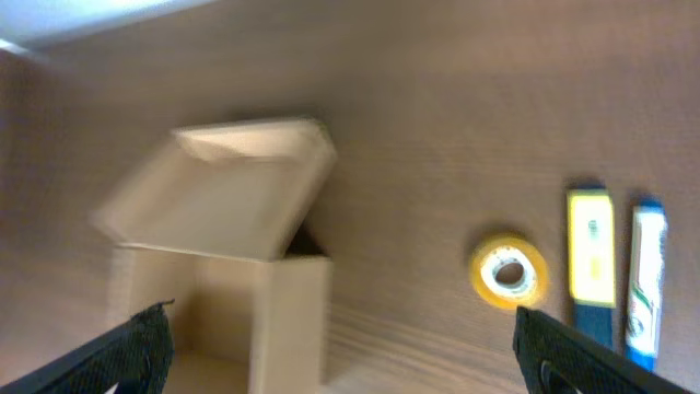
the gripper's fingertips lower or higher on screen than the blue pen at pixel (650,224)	lower
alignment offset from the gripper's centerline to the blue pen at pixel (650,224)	0.206 metres right and 0.046 metres down
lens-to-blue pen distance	0.240 metres
